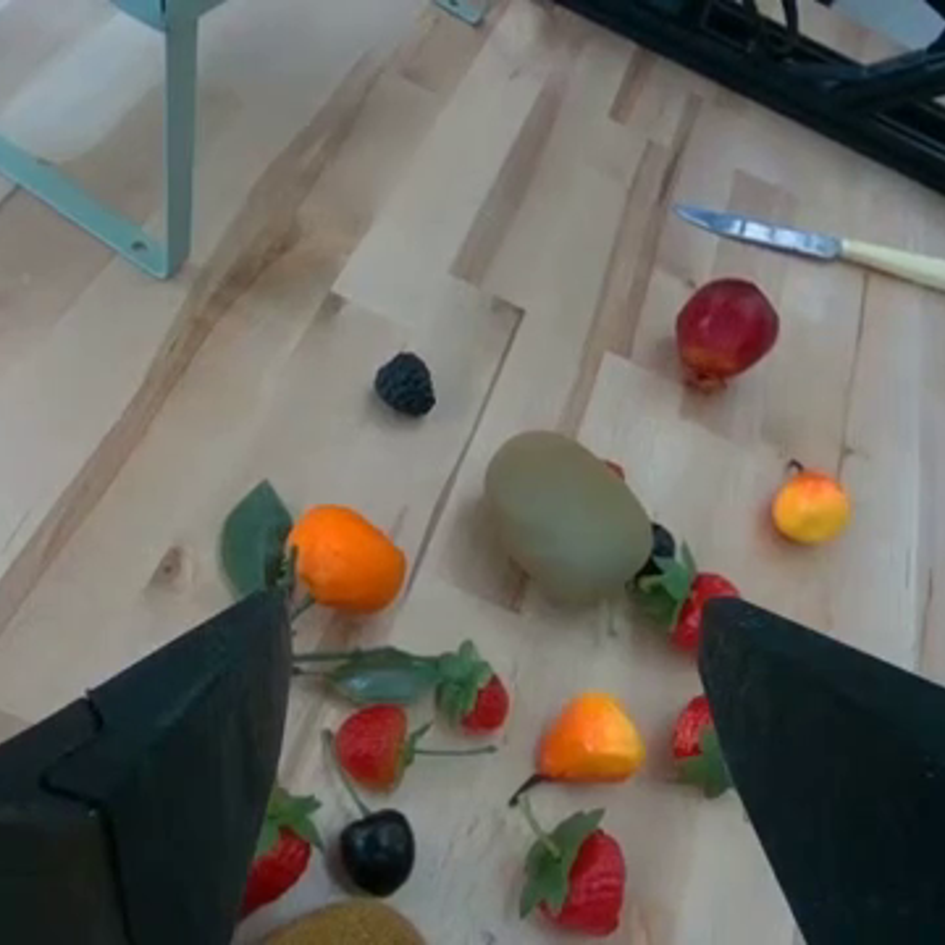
Prompt: Suppose an object were set at the exact midpoint of the fruit at (725, 318) and the bumpy black berry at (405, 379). Would it show up right of the fruit at (725, 318) in the image? Answer in JSON.
Response: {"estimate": "no"}

Prompt: If this photo were rotated 90 degrees counterclockwise, would the fruit at (725, 318) end up nearer the bottom or top? Answer in JSON.
Response: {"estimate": "top"}

